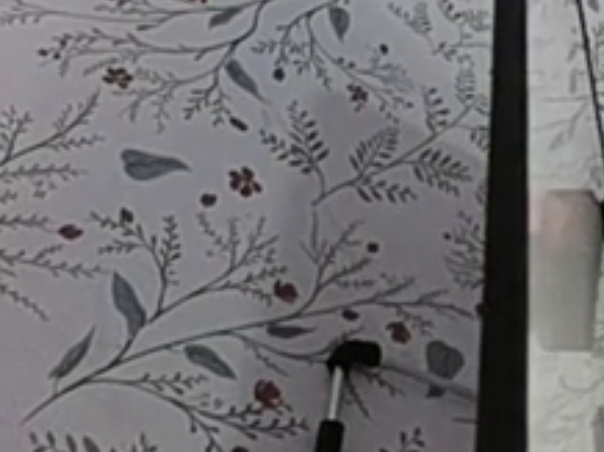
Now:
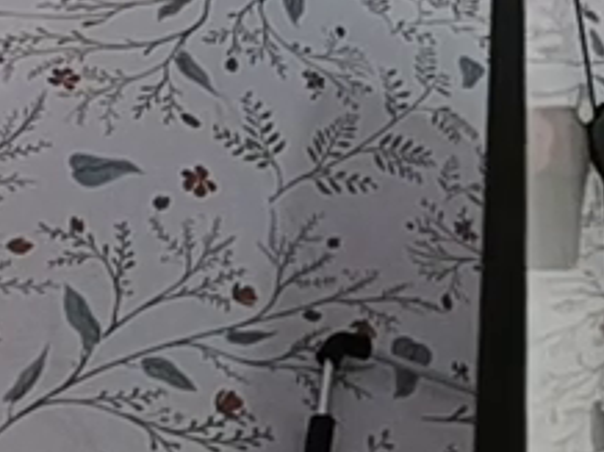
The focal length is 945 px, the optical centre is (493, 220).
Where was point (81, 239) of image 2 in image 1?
[130, 230]
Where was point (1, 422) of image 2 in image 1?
[46, 397]
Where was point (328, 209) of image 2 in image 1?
[368, 215]
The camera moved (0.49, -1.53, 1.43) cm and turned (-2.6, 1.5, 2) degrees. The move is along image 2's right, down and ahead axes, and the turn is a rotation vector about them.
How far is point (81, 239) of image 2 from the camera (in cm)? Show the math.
Match in image 1: (130, 230)
Lens distortion: too large to triangulate
Depth: about 35.8 cm
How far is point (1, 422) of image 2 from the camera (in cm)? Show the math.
Match in image 1: (46, 397)
Lens distortion: too large to triangulate
Depth: about 29.6 cm
